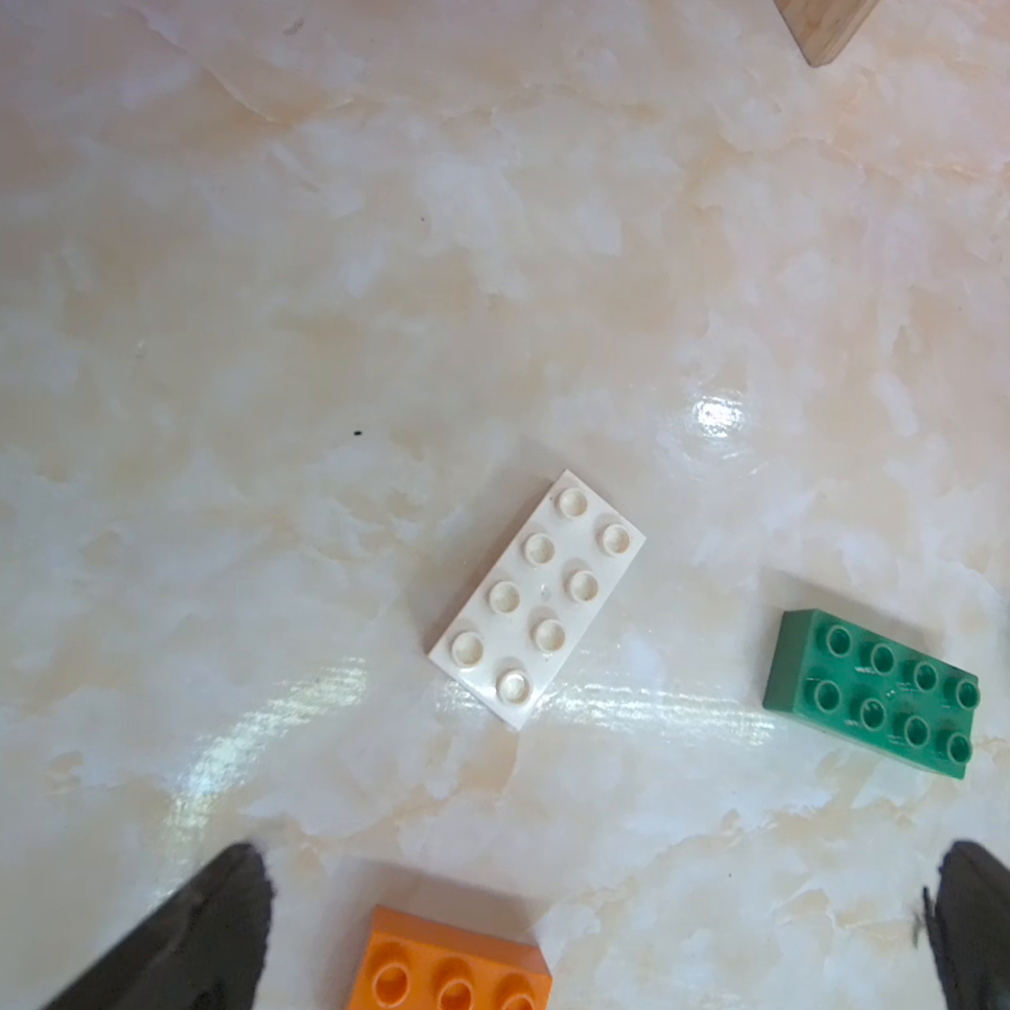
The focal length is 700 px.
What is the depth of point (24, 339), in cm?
19.5
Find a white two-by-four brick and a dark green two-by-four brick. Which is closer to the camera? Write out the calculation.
White two-by-four brick: at (512, 636), depth ≈ 19.5 cm
Dark green two-by-four brick: at (867, 688), depth ≈ 22.2 cm
Depths: 19.5 < 22.2
Answer: white two-by-four brick
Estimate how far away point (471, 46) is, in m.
0.252
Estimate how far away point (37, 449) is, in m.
0.190
